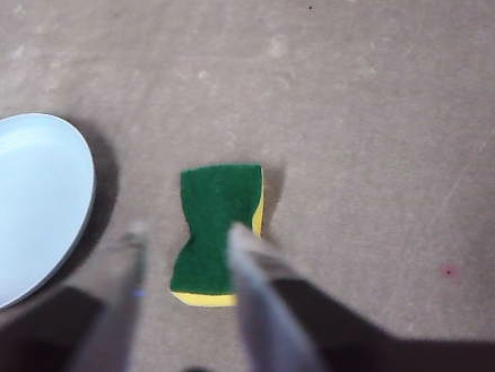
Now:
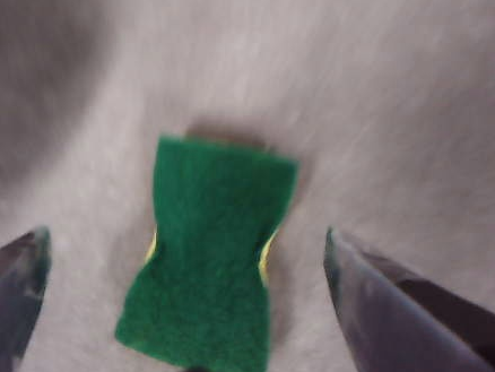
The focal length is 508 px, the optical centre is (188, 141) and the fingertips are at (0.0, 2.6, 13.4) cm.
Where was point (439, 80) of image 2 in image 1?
[350, 107]
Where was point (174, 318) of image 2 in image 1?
[203, 269]
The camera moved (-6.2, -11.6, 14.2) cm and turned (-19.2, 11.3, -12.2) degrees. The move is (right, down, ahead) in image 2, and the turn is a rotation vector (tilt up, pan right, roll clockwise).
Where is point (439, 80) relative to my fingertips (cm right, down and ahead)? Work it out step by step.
Same point in image 1: (350, 107)
Lens distortion: small
Corrected for the turn = (350, 107) rotated by (19.2, -11.3, 12.2) degrees = (274, -42)
Disparity in x = 274 − 439 = -165 px
Pixels from centre = 274 − 188 = 86 px
Depth = (focal length × move right − pixels from centre × move ahead) / disparity = (508 × (-6.2) − 86 × 14.2) / (-165) = (-3149.6 − 1221.2) / (-165) = -4370.8 / (-165) = 26.5 cm
Right of the camera ≈ 12.9 cm
Down from the camera ≈ -3.1 cm
Offset = (right, down, depth) − fingertips = (12.9, -3.1, 26.5) − (0.0, 2.6, 13.4) = (12.9, -5.7, 13.1) cm
Would closing now pinch that exact spot? no
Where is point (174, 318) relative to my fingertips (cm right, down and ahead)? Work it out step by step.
Same point in image 1: (203, 269)
Lens distortion: small
Corrected for the turn = (203, 269) rotated by (19.2, -11.3, 12.2) degrees = (94, 87)
Disparity in y = 87 − 318 = -231 px
Pixels from centre = 87 − 141 = -54 px
Depth = (focal length × move down − pixels from centre × move ahead) / disparity = (508 × (-11.6) − (-54) × 14.2) / (-231) = (-5892.8 − (-766.8)) / (-231) = -5126 / (-231) = 22.2 cm
Right of the camera = (x − centre x) × depth / focal length = (174 − 188) × 22.2 / 508 = -0.6 cm
Down from the camera = (y − centre y) × depth / focal length = (318 − 141) × 22.2 / 508 = 7.7 cm
Offset = (right, down, depth) − fingertips = (-0.6, 7.7, 22.2) − (0.0, 2.6, 13.4) = (-0.6, 5.1, 8.8) cm
Would closing now pinch that exact spot? no
